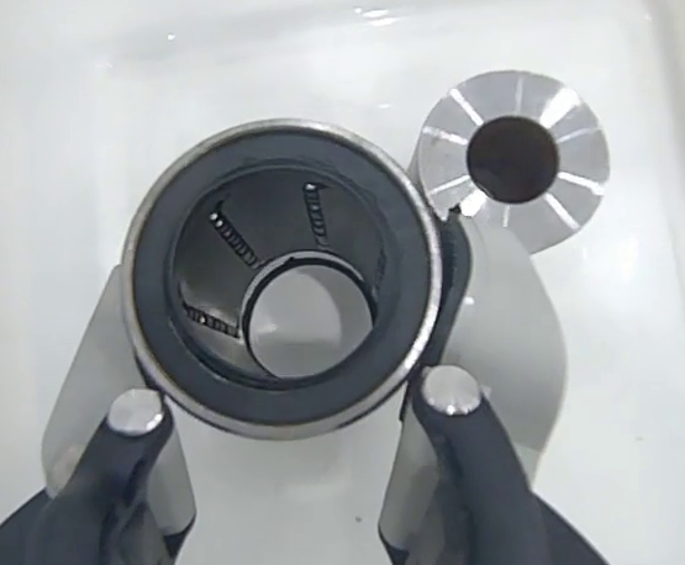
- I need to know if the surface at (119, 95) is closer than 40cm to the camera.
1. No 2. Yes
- 2.
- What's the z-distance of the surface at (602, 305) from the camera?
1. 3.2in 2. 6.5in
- 2.
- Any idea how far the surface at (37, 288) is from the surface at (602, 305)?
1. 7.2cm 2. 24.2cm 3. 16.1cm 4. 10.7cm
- 3.
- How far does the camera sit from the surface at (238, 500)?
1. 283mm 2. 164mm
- 2.
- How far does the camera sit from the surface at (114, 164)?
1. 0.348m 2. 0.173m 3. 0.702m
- 2.
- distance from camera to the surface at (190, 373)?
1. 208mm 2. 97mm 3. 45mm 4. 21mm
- 2.
